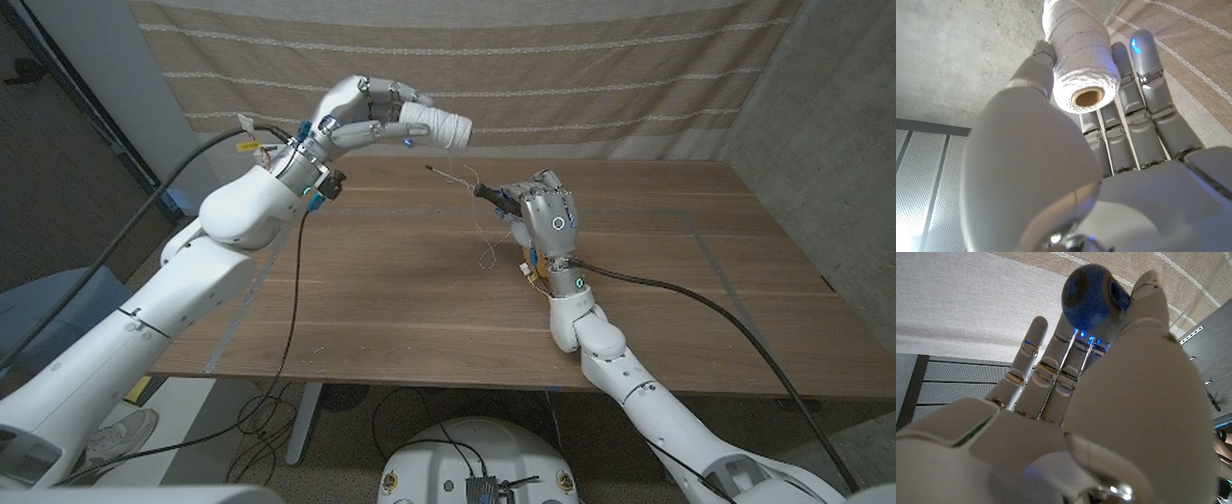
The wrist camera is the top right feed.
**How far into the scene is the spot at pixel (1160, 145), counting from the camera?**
9.5 cm.

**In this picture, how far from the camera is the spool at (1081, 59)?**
10.4 cm.

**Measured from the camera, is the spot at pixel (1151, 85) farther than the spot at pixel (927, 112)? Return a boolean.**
False

